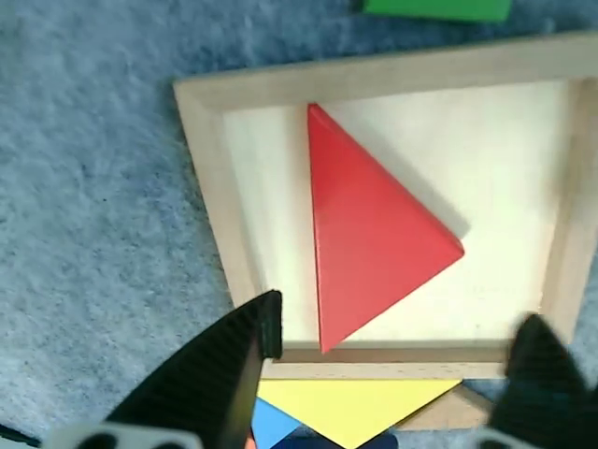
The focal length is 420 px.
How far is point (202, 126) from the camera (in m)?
0.12
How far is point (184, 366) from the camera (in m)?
0.09
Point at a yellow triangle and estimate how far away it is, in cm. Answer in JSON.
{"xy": [355, 403], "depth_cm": 18.0}
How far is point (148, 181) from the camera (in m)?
0.15
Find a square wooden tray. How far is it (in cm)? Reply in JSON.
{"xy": [207, 179], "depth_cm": 13.3}
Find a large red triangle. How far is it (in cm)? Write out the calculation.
Position in the image: (374, 235)
Edge pixels: (313, 228), (441, 220)
Span in pixels = sqrt((441 - 313)^2 + (228 - 220)^2) = 128 px
Physical span ≈ 4.1 cm
Distance = focal length * physical span / span in pixels = 420 * 4.1 / 128 = 13.5 cm
